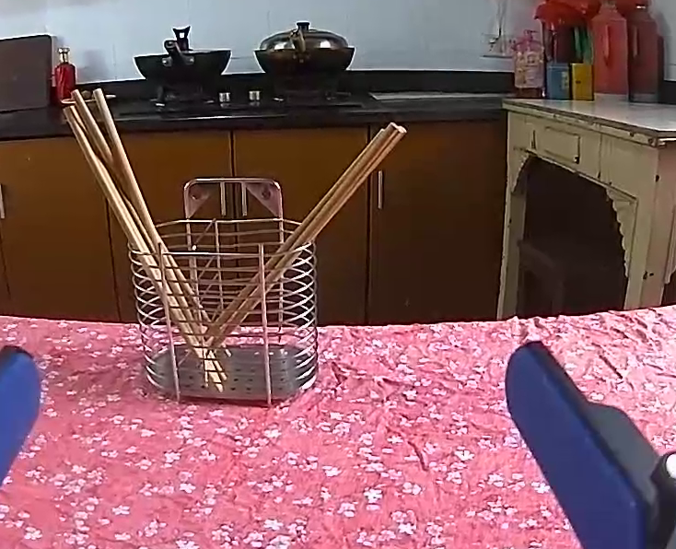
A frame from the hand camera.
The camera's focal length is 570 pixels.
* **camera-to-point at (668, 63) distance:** 1.64 m
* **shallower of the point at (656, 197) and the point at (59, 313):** the point at (656, 197)
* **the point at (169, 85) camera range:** 1.56 m
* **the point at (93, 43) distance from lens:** 1.77 m
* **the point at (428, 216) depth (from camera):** 1.53 m
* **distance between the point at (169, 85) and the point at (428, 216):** 0.84 m
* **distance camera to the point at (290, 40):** 1.52 m
